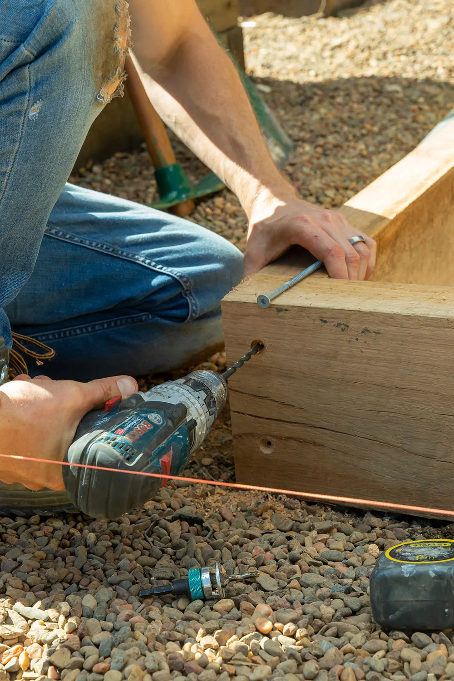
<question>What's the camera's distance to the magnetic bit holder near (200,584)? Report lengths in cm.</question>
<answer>104.3 centimetres.</answer>
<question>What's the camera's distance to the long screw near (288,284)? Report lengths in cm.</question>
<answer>115.4 centimetres.</answer>
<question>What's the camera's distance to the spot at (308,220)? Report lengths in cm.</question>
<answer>119.4 centimetres.</answer>
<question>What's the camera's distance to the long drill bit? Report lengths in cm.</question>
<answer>115.6 centimetres.</answer>
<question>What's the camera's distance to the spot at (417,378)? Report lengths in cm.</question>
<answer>110.0 centimetres.</answer>
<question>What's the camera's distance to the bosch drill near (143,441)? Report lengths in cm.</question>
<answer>100.6 centimetres.</answer>
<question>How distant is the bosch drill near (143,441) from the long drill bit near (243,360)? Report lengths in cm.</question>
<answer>Roughly 18.7 centimetres.</answer>
